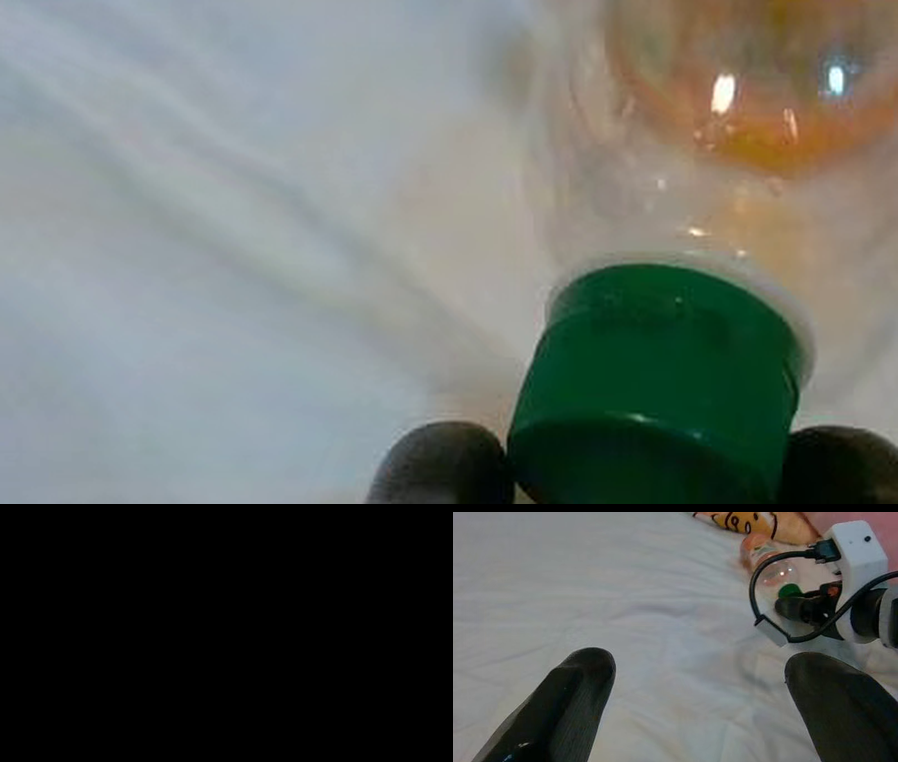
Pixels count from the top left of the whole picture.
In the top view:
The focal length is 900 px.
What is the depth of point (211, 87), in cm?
15.5
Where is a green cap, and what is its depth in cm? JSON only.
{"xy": [648, 425], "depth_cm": 8.8}
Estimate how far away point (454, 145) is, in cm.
15.0
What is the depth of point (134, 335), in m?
0.127
